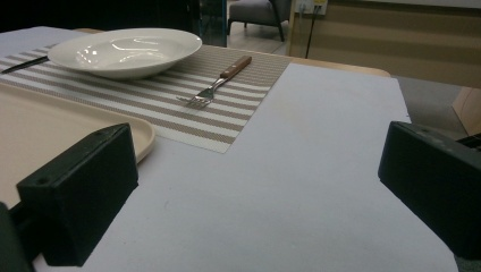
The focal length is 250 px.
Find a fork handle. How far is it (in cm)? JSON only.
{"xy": [244, 60], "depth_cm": 40.1}
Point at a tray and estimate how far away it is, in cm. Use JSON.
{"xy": [45, 121], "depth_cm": 25.1}
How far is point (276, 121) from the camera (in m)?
0.268
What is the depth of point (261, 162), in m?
0.212
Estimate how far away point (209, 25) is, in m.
1.917
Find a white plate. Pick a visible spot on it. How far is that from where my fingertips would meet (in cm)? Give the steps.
Where the fingertips would meet: at (259, 150), depth ≈ 11.2 cm
White plate: at (127, 53), depth ≈ 41.9 cm
Forward = object depth - fingertip depth = 41.9 - 11.2 = 30.7 cm
Right of the fingertips ≈ -20.1 cm
Down from the fingertips ≈ -14.7 cm
Total distance = sqrt(forward^2 + right^2 + down^2) = sqrt(30.7^2 + (-20.1)^2 + (-14.7)^2) = 39.5 cm
